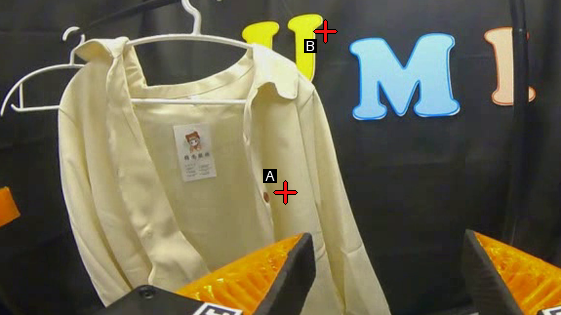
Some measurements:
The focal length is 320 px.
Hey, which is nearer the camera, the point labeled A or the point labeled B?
I'd say the point labeled A.
